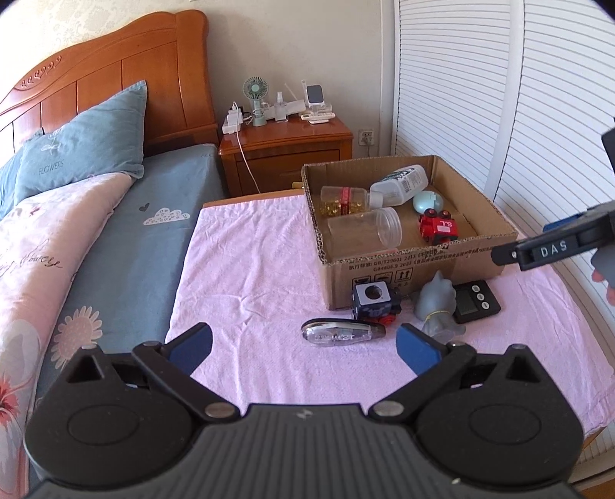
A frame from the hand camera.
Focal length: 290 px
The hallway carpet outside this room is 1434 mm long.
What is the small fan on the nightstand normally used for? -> Blowing cool air
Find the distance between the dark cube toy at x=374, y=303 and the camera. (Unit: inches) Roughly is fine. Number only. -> 11
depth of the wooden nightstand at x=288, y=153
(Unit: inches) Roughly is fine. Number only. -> 37
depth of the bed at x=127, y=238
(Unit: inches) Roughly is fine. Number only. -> 24
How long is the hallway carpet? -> The hallway carpet is 1434 mm long.
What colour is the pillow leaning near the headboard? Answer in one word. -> Blue
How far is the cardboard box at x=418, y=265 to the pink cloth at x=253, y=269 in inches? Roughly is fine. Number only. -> 8
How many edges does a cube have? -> A cube has 12 edges.
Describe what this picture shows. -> A black gripper faces an open box of small items and several loose objects on a pink sheet, with a bed and a wooden nightstand behind.
